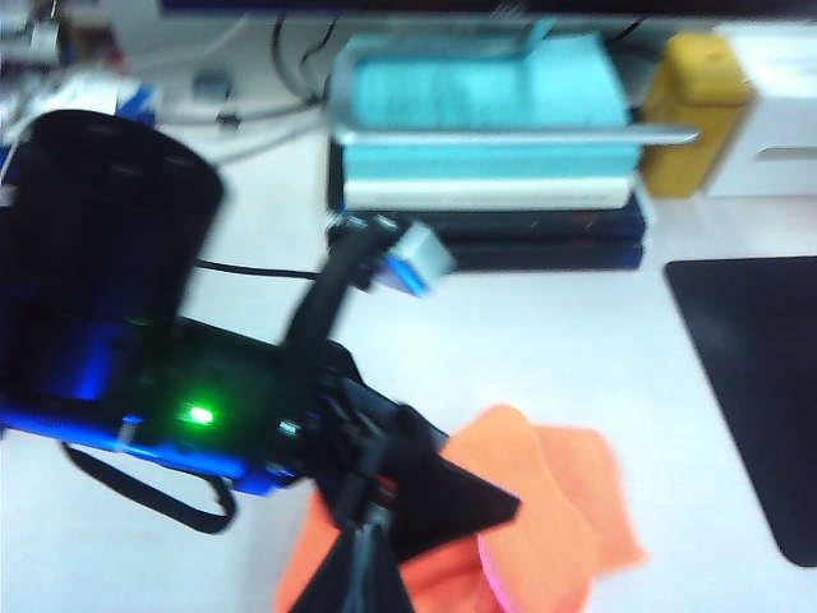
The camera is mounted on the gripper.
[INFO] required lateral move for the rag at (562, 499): Right.
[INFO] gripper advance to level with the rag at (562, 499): 20.8 centimeters.
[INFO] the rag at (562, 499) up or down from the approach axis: Down.
